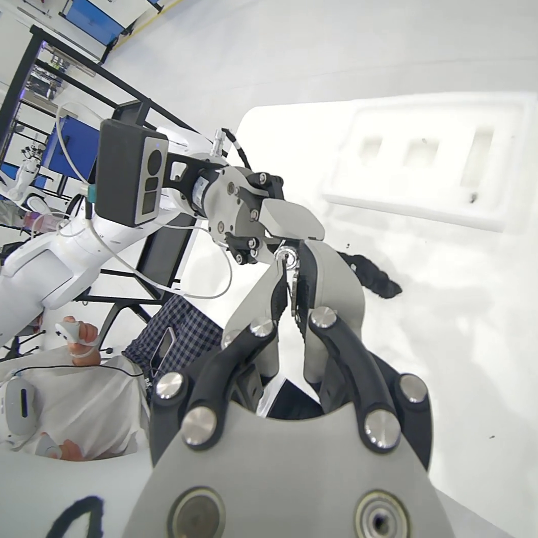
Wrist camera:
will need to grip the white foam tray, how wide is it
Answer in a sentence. I'd put it at 278 mm.
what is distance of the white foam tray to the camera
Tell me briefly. Roughly 388 mm.
